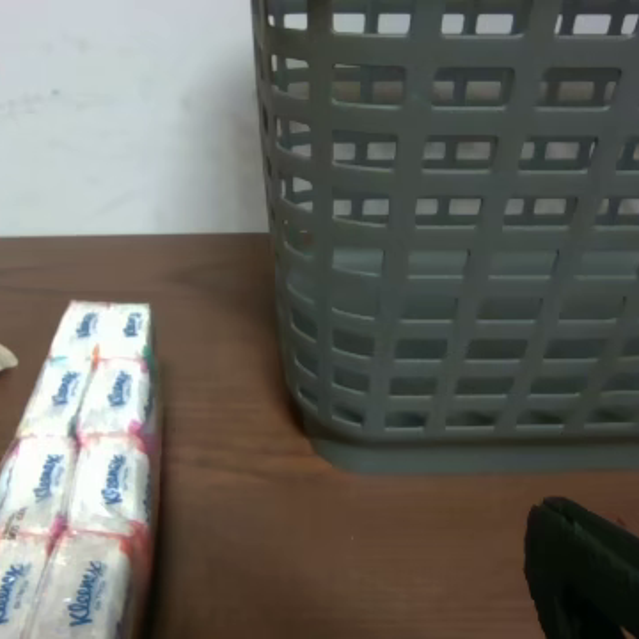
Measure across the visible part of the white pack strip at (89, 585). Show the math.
True size ≈ 3.0 cm
Edge pixels: (41, 585), (130, 585)
Size in pixels = 130 − 41 = 89 px
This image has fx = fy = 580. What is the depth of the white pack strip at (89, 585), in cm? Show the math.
Depth = focal length × true size ÷ size in pixels = 580 × 3.0 ÷ 89 = 19.6 cm
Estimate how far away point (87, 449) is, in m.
0.253
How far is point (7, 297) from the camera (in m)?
0.504
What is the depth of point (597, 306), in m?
0.247
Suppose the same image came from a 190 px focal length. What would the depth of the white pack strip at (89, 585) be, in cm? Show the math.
Depth = focal length × true size ÷ size in pixels = 190 × 3.0 ÷ 89 = 6.4 cm
